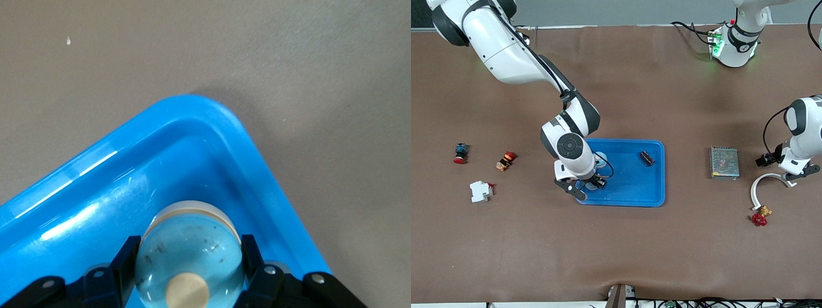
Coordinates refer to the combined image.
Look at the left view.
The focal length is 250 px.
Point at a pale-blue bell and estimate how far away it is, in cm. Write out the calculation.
Position in the image: (193, 241)
Edge pixels: (137, 254), (242, 254)
Size in pixels = 242 - 137 = 105 px
True size: about 5.3 cm
Distance from the camera = focal length * true size / size in pixels = 250 * 5.3 / 105 = 12.6 cm
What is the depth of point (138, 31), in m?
0.165
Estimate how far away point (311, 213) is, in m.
0.174
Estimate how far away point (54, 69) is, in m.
0.172
